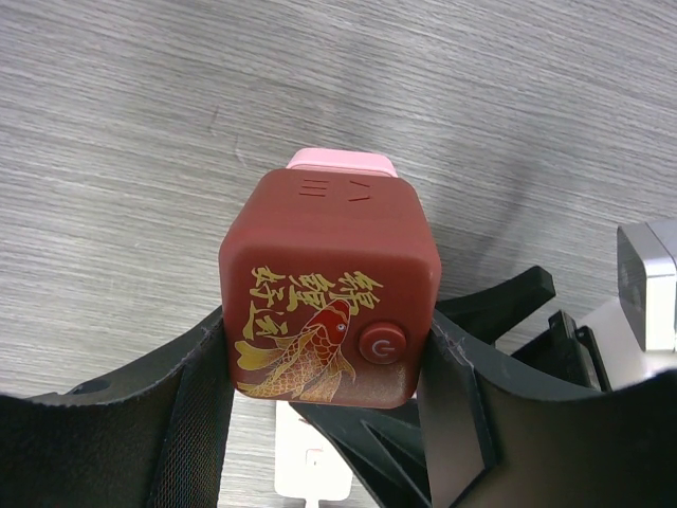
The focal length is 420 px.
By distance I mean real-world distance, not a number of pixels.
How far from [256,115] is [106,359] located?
17.0 cm

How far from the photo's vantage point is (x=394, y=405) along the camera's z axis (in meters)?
0.12

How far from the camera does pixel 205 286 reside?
24.3 cm

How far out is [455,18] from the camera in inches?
8.51

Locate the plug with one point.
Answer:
[313, 466]

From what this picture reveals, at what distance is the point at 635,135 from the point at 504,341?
0.497 ft

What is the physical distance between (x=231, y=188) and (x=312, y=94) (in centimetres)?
6.7

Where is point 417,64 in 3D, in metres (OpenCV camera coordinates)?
(0.042, -0.103, 0.221)

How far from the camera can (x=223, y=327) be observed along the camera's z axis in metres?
0.11

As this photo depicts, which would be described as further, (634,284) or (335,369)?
(634,284)

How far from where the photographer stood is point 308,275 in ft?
0.33

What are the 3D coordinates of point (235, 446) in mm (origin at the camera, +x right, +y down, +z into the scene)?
(-71, 129, 280)

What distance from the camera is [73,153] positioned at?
21.1 cm

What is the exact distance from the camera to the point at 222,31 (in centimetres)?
20.3

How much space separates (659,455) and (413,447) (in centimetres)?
15.1

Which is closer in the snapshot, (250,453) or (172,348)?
(172,348)

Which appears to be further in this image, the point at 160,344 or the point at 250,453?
the point at 250,453

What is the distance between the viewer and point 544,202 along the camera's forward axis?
0.839 feet
